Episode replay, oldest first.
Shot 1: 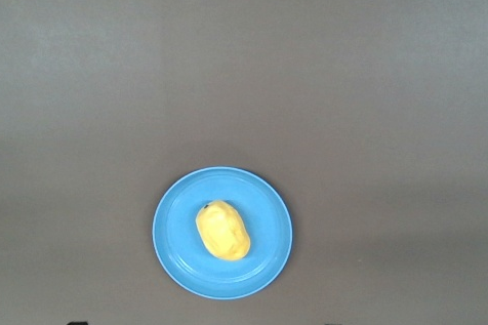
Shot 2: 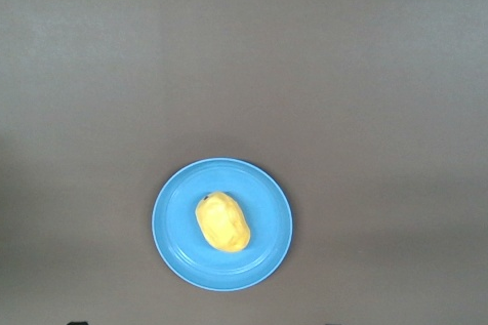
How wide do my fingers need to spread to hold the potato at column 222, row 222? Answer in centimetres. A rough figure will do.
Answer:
6
